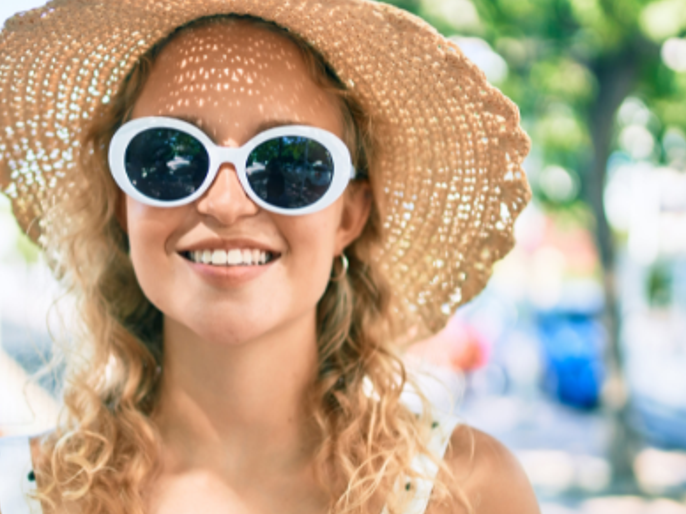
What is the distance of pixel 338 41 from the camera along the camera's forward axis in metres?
1.62

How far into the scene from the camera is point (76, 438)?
1697 mm

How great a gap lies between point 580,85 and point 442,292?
20.5ft

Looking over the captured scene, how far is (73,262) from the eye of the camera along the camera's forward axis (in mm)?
1854

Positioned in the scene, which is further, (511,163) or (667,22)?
(667,22)

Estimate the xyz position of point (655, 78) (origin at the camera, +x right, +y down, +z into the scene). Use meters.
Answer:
(2.57, -1.48, 7.31)

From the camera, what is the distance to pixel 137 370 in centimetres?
181

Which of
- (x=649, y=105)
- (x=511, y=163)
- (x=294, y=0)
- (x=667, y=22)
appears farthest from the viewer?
(x=649, y=105)

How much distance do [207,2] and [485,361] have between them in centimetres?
1199

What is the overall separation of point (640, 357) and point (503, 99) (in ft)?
30.1

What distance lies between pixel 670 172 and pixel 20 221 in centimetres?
713

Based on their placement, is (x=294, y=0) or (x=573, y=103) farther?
(x=573, y=103)

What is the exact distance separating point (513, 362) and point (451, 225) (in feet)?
40.4

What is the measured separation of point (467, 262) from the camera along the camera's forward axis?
6.52ft

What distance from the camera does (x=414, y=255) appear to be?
202 cm

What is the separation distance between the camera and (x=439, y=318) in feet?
6.73

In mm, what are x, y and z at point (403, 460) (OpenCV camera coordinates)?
(118, 401, 1684)

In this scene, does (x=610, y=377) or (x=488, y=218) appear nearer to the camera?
(x=488, y=218)

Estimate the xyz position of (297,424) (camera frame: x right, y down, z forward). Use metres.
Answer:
(-0.09, 0.35, 1.75)

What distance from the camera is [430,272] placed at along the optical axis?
2.03 meters

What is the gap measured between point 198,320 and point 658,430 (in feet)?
30.4

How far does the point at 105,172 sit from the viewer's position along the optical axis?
180cm

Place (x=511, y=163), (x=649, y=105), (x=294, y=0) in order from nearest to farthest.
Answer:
(x=294, y=0) → (x=511, y=163) → (x=649, y=105)
